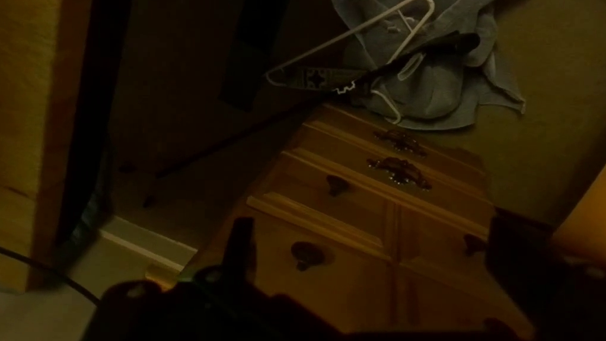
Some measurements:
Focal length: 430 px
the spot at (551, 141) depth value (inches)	36.7
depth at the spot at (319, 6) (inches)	35.3
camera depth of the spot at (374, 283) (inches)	16.5
